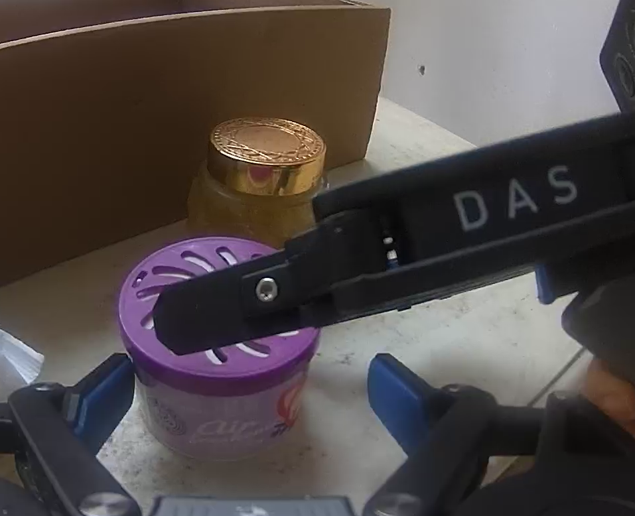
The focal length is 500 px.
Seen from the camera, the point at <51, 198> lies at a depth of twenty-three centimetres.
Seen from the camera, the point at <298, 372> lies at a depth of fifteen centimetres.
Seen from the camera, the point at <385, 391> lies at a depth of thirteen centimetres.
